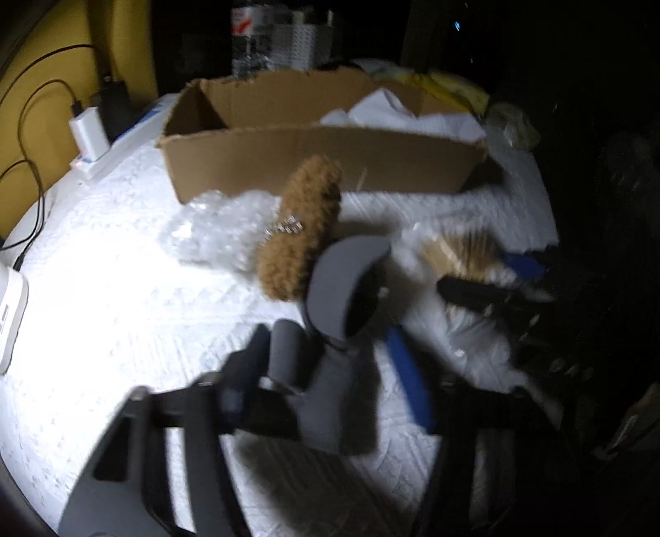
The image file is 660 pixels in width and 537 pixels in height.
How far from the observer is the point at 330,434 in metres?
0.09

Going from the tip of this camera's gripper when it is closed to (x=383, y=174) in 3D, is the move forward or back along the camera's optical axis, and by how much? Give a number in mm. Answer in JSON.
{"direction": "forward", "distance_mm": 59}

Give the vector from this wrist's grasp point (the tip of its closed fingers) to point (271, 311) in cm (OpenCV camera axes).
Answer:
(-3.2, -0.9, 1.1)

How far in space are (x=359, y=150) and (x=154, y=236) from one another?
16.2cm

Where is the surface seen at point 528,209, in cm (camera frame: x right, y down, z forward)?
(26.6, -7.5, 25.2)

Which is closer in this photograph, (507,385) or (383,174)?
(507,385)

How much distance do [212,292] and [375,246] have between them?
99mm

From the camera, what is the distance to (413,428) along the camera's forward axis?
0.11 m

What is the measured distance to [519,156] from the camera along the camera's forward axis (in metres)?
0.35

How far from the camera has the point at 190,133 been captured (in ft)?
0.60

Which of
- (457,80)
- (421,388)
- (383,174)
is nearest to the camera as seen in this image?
(421,388)

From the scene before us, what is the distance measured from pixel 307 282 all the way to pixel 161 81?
1.436 ft

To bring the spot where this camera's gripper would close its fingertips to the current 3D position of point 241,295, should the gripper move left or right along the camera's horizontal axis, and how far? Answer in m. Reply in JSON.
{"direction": "left", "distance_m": 0.051}

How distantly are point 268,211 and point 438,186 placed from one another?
0.543ft

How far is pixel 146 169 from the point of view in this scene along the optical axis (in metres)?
0.20

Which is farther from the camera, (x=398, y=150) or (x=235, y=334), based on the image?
(x=398, y=150)

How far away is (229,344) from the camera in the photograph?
12.7cm

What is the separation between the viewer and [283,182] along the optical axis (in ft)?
0.59

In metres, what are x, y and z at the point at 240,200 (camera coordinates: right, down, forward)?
(-0.049, -0.037, 0.134)

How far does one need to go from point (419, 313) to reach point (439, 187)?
0.13 meters

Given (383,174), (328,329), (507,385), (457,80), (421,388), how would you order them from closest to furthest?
(421,388) < (328,329) < (507,385) < (383,174) < (457,80)

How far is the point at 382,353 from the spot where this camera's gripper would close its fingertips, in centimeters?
3.5

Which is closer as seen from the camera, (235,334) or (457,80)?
(235,334)

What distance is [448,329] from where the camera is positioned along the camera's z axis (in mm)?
144

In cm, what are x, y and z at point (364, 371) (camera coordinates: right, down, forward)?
(2.0, 5.8, 12.9)

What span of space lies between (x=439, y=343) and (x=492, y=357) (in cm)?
4.6

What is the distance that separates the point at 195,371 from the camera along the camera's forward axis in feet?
0.38
